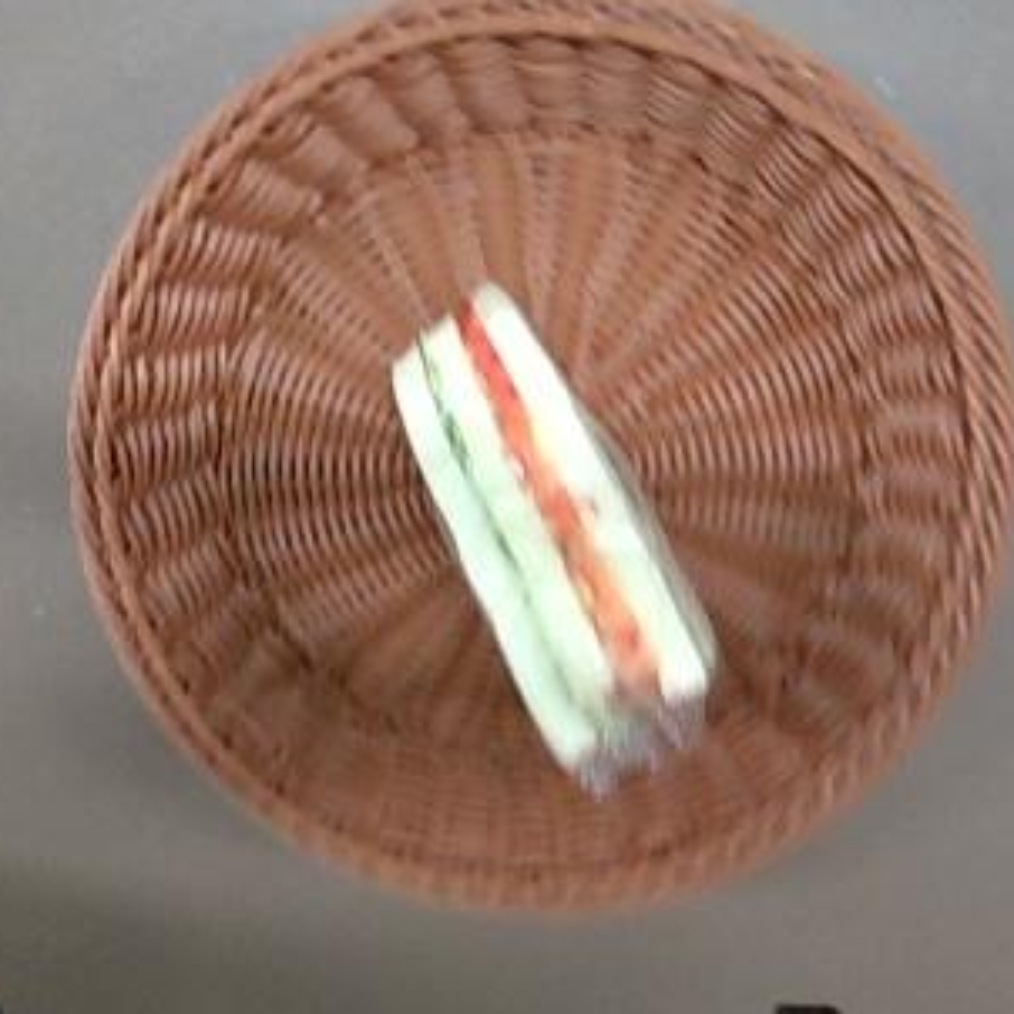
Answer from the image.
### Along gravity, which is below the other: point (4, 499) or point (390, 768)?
It's point (4, 499).

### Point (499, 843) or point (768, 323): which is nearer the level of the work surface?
Point (768, 323) is lower.

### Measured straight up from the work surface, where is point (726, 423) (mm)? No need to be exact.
It's 18 millimetres up.

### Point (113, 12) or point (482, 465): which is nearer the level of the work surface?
It's point (113, 12).

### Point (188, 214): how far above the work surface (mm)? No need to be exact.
Its height is 56 millimetres.

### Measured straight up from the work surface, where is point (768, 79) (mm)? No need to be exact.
It's 60 millimetres up.

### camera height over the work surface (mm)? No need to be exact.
The camera is at 452 millimetres.

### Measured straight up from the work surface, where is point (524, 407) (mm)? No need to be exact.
It's 70 millimetres up.

